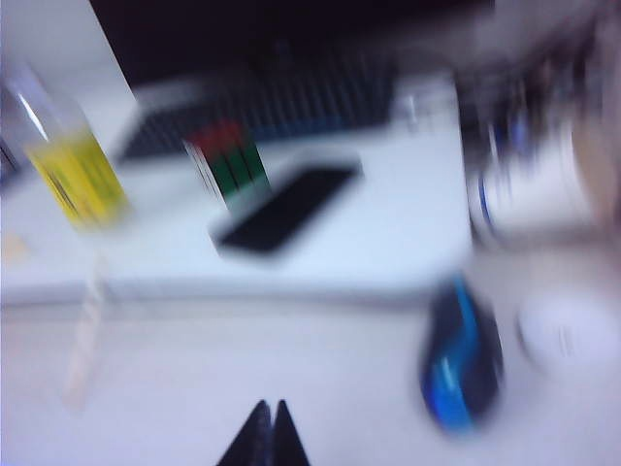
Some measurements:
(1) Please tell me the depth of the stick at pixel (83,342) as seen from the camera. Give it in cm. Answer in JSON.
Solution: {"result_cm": 45.5}
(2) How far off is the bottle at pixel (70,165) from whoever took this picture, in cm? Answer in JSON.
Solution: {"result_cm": 44.2}
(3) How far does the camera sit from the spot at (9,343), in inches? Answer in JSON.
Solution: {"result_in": 19.2}
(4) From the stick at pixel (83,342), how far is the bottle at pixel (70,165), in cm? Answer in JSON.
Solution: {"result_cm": 18.0}
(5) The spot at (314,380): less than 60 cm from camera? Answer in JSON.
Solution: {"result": true}
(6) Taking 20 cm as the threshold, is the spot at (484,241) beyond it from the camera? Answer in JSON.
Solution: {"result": true}
